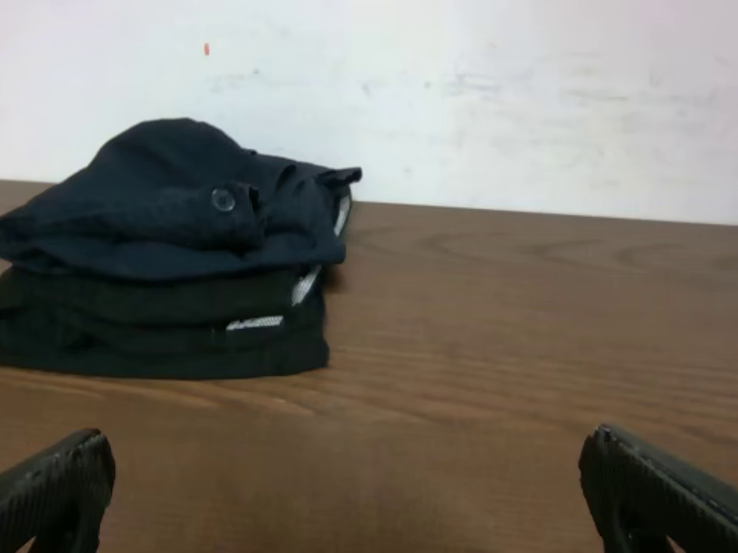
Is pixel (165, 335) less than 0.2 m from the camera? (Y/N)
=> N
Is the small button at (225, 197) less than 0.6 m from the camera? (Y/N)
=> Y
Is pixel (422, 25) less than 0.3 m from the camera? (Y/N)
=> N
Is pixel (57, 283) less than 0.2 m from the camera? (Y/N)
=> N
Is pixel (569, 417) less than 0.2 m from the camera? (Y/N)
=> N
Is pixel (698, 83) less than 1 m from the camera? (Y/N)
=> Y
